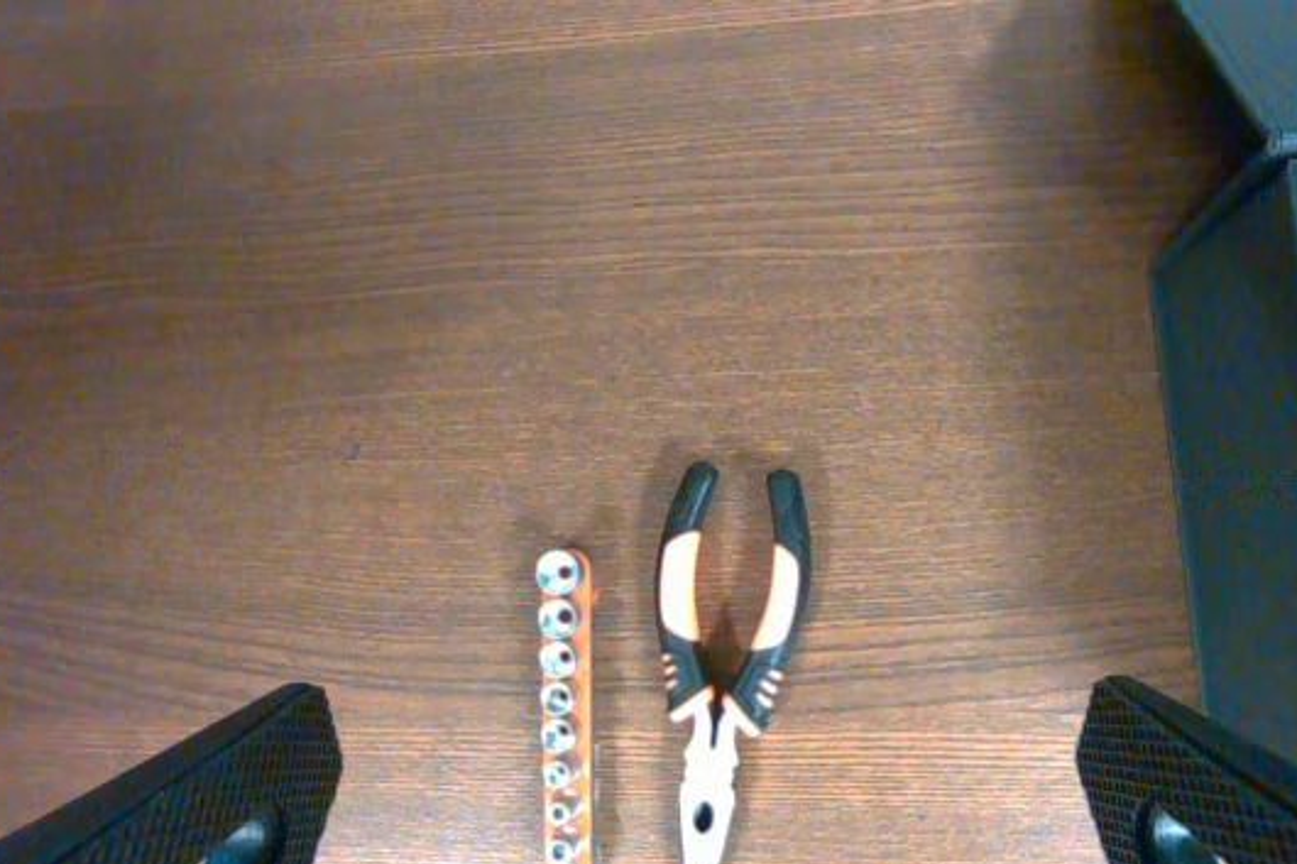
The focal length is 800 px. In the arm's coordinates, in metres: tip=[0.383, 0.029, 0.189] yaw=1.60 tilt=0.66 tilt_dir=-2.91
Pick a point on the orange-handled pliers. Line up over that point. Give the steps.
Orange-handled pliers: pixel (737, 713)
Spot straight below the gripper: (790, 639)
Gap right in the picture: about -0.019 m
Gap up in the picture: about -0.025 m
Picture right, in the arm's axes = (cos(yaw), sin(yaw)) = (cos(1.60), sin(1.60)) = (-0.029, 1.000)
Picture up, in the arm's axes = (-sin(yaw), cos(yaw)) = (-1.000, -0.029)
Move = gap right * picture right + gap up * picture up = -0.019 * (-0.029, 1.000) + (-0.025) * (-1.000, -0.029) = (0.026, -0.018) m
New position = tip + move = (0.383, 0.029) + (0.026, -0.018) = (0.409, 0.011) m
Length of the move = sqrt(0.026^2 + (-0.018)^2) = 0.032 m
Already lined up (within 0.02 m)? 0.032 >= 0.02, so no
